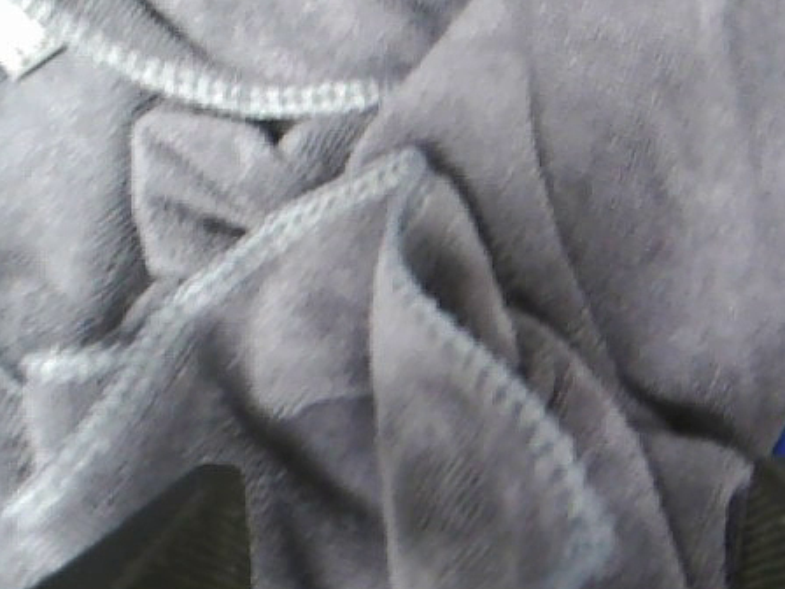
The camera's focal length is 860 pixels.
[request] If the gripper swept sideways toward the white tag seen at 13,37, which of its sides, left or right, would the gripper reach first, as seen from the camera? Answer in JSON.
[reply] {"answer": "right"}
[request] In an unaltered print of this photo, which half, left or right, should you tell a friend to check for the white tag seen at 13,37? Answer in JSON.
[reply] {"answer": "left"}
